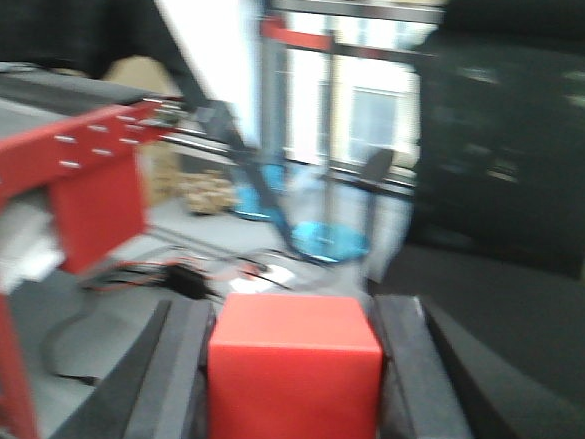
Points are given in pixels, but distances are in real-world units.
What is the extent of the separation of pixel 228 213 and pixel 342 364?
2.331m

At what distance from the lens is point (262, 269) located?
1928mm

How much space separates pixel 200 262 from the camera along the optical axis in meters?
1.977

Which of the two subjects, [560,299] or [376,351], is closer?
[376,351]

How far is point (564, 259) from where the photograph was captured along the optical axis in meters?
1.236

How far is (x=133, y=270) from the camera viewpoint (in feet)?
6.107

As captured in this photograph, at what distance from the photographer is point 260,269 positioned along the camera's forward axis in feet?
6.323

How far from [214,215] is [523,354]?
5.485 feet

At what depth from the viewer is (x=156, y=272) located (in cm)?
183.1

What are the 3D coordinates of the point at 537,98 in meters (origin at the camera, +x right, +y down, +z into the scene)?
(0.572, -0.284, 1.160)

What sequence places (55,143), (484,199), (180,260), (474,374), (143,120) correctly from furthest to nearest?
1. (180,260)
2. (484,199)
3. (143,120)
4. (55,143)
5. (474,374)

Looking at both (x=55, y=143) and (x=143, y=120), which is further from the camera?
(x=143, y=120)

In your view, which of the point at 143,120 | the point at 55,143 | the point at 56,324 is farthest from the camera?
the point at 56,324

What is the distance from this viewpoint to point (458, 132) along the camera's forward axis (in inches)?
48.85

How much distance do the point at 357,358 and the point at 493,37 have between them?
4.034 feet

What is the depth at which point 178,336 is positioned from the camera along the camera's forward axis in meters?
0.096

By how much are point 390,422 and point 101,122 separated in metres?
0.994

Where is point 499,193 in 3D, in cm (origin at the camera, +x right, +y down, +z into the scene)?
(52.6, -6.7, 127.0)

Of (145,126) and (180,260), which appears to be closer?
(145,126)

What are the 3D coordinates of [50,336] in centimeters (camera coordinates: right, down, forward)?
(-74.5, 36.0, 155.1)

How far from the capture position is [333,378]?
9.4cm

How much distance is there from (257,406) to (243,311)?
0.019 meters
